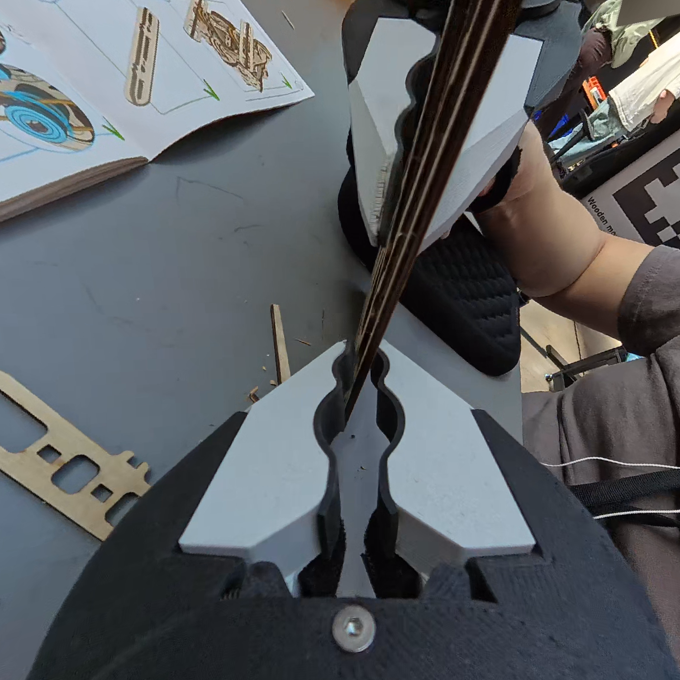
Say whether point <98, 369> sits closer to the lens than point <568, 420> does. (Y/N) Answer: Y
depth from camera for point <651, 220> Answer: 58.0cm
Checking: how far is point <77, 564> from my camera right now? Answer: 9.3cm
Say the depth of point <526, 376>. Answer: 200.2cm
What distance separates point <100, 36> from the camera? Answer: 16.0cm
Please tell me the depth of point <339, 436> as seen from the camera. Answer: 16.0cm
